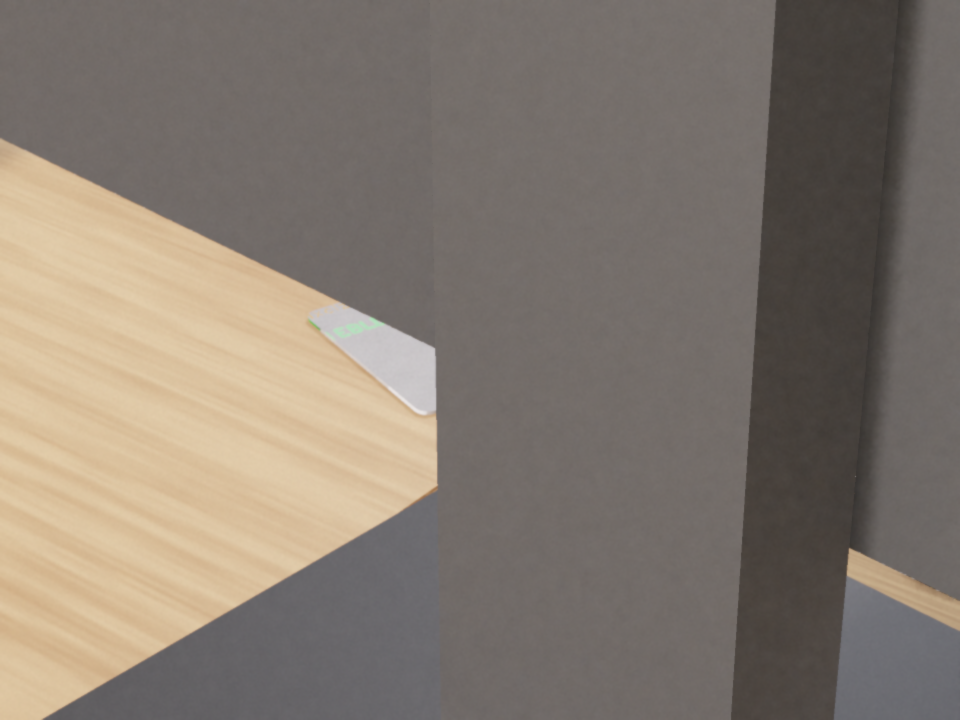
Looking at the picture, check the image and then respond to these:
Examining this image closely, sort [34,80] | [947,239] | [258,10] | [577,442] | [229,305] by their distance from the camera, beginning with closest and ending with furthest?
[947,239], [577,442], [258,10], [34,80], [229,305]

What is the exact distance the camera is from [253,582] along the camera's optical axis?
0.47 m

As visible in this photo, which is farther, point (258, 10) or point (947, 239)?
point (258, 10)

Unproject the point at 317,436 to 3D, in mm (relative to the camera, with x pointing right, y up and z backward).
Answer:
(-35, -17, -522)

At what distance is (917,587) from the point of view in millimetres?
474

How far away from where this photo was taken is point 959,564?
12.54 inches

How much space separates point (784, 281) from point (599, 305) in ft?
0.09

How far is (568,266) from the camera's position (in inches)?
12.22

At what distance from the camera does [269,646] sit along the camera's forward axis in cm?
44.1

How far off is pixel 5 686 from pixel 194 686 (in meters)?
0.04

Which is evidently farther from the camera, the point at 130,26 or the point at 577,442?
the point at 130,26

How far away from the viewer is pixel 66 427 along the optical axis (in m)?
0.53

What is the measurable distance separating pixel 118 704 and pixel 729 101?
196mm

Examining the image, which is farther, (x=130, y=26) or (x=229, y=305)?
(x=229, y=305)

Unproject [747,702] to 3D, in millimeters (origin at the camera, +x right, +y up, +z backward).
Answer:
(36, -46, -324)

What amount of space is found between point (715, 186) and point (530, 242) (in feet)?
0.12

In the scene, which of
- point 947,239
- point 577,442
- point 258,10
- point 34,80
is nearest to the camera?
point 947,239

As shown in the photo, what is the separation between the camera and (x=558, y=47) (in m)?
0.30

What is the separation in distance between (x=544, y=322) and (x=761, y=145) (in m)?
0.05

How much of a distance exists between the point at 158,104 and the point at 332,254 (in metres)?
0.04

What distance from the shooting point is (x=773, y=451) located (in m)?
0.30

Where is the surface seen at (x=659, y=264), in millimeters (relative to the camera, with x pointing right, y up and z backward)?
(22, 12, -299)

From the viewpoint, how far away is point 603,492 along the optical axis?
12.70 inches
